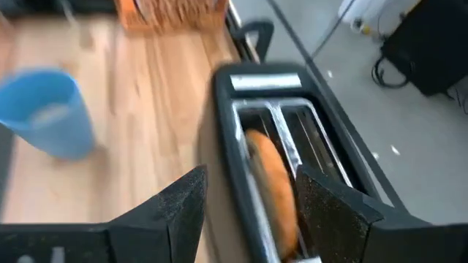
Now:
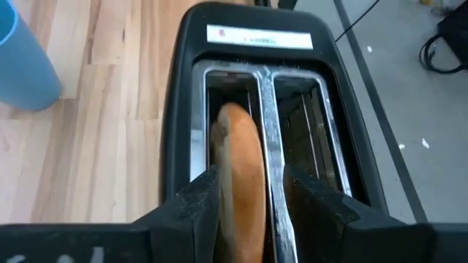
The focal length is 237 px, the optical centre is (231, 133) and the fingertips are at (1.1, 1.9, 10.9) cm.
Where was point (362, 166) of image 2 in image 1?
[356, 167]
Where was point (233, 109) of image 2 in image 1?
[254, 134]
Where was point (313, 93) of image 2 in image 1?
[306, 114]
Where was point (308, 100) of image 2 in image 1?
[303, 119]
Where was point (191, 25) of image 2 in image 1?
[220, 82]
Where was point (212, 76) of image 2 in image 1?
[241, 112]
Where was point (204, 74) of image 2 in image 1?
[236, 112]
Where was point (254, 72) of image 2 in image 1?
[267, 106]
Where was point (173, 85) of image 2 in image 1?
[220, 126]
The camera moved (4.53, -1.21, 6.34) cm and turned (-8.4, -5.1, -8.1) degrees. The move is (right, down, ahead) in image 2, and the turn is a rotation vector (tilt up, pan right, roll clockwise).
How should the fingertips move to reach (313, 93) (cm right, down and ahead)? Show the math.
Match in image 1: (306, 114)
Lens distortion: small
Corrected for the turn = (306, 114) rotated by (8.4, 5.1, 8.1) degrees = (336, 90)
Shift in x = 336 - 313 = 23 px
Pixels from centre = 336 - 231 = 105 px
Depth = (focal length · move right - pixels from centre · move ahead) / shift = (237 · 4.53 - 105 · 6.34) / 23 = (1073.61 - 665.7) / 23 = 407.91 / 23 = 17.7 cm
Right of the camera = (x - centre x) · depth / focal length = (313 - 231) · 17.7 / 237 = 6.1 cm
Down from the camera = (y - centre y) · depth / focal length = (93 - 133) · 17.7 / 237 = -3.0 cm
From the fingertips = (right, down, depth) - fingertips = (6.1, -3.0, 17.7) - (1.1, 1.9, 10.9) = (5.0, -4.9, 6.8) cm
Would closing now pinch that exact spot? no
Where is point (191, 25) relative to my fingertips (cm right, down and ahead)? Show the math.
Match in image 1: (220, 82)
Lens distortion: small
Corrected for the turn = (220, 82) rotated by (8.4, 5.1, 8.1) degrees = (251, 45)
Shift in x = 251 - 191 = 60 px
Pixels from centre = 251 - 231 = 20 px
Depth = (focal length · move right - pixels from centre · move ahead) / shift = (237 · 4.53 - 20 · 6.34) / 60 = (1073.61 - 126.8) / 60 = 946.81 / 60 = 15.8 cm
Right of the camera = (x - centre x) · depth / focal length = (191 - 231) · 15.8 / 237 = -2.7 cm
Down from the camera = (y - centre y) · depth / focal length = (25 - 133) · 15.8 / 237 = -7.2 cm
From the fingertips = (right, down, depth) - fingertips = (-2.7, -7.2, 15.8) - (1.1, 1.9, 10.9) = (-3.8, -9.1, 4.9) cm
Would closing now pinch that exact spot? no
